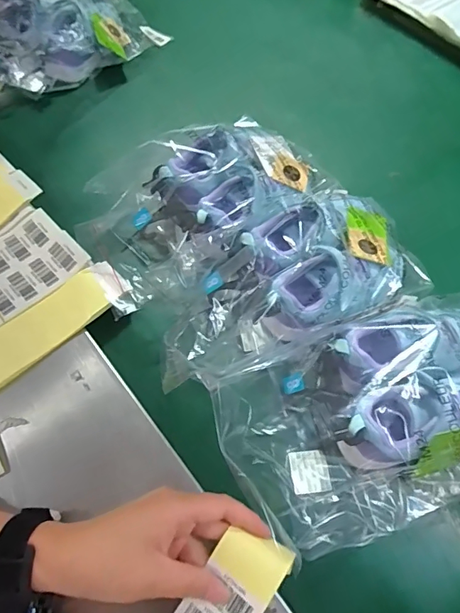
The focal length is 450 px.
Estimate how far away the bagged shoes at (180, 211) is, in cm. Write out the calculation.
Opposite edges: (95, 258), (254, 121)
Physical span ≈ 25.0 cm
Span in pixels = √((254 - 95)² + (258 - 121)²) = 210 px
Distance from the camera = focal length × physical span / span in pixels = 450 × 25.0 / 210 = 53.6 cm
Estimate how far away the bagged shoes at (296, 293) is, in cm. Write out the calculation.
Opposite edges: (162, 382), (421, 267)
Physical span ≈ 29.8 cm
Span in pixels = √((421 - 162)² + (382 - 267)²) = 283 px
Distance from the camera = focal length × physical span / span in pixels = 450 × 29.8 / 283 = 47.4 cm
